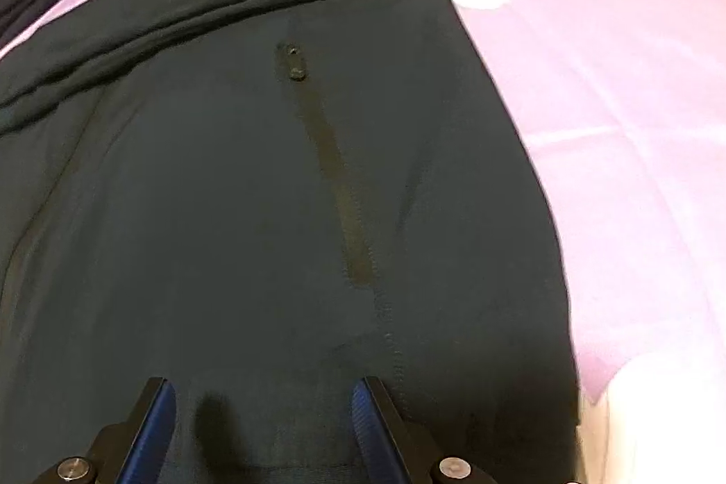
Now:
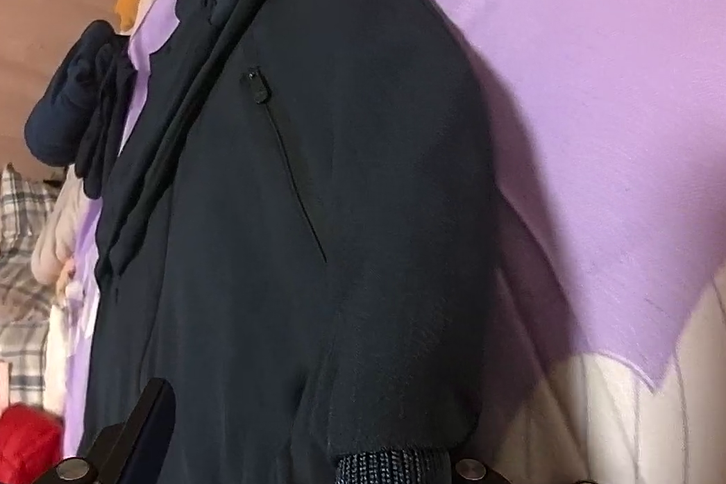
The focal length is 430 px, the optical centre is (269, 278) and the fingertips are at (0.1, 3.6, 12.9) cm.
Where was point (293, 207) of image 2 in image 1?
[315, 188]
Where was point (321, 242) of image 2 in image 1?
[347, 239]
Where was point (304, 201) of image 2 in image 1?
[333, 188]
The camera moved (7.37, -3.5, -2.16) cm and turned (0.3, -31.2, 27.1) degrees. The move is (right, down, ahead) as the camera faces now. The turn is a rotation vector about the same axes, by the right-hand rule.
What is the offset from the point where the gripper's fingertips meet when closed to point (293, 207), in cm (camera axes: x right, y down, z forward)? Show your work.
Match in image 1: (315, 188)
Lens distortion: small
With the camera's turn undone = (315, 188) rotated by (-0.3, 31.2, -27.1) degrees = (522, 96)
Parallax in x = 522 - 293 = 229 px
Pixels from centre = 522 - 269 = 253 px
Depth = (focal length * move right - pixels from centre * move ahead) / parallax = (430 * 7.37 - 253 * (-2.16)) / 229 = (3169.1 - (-546.48)) / 229 = 3715.58 / 229 = 16.2 cm
Right of the camera = (x - centre x) * depth / focal length = (293 - 269) * 16.2 / 430 = 0.9 cm
Down from the camera = (y - centre y) * depth / focal length = (207 - 278) * 16.2 / 430 = -2.7 cm
From the fingertips = (right, down, depth) - fingertips = (0.9, -2.7, 16.2) - (0.1, 3.6, 12.9) = (0.8, -6.3, 3.3) cm
If I closed now, would that point be between the fingertips? no
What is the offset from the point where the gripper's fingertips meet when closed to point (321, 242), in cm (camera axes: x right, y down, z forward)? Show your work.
Match in image 1: (347, 239)
Lens distortion: small
With the camera's turn undone = (347, 239) rotated by (-0.3, 31.2, -27.1) degrees = (598, 124)
Parallax in x = 598 - 321 = 277 px
Pixels from centre = 598 - 269 = 329 px
Depth = (focal length * move right - pixels from centre * move ahead) / parallax = (430 * 7.37 - 329 * (-2.16)) / 277 = (3169.1 - (-710.64)) / 277 = 3879.74 / 277 = 14.0 cm
Right of the camera = (x - centre x) * depth / focal length = (321 - 269) * 14.0 / 430 = 1.7 cm
Down from the camera = (y - centre y) * depth / focal length = (242 - 278) * 14.0 / 430 = -1.2 cm
From the fingertips = (right, down, depth) - fingertips = (1.7, -1.2, 14.0) - (0.1, 3.6, 12.9) = (1.6, -4.8, 1.1) cm
If I closed now, would that point be between the fingertips? no
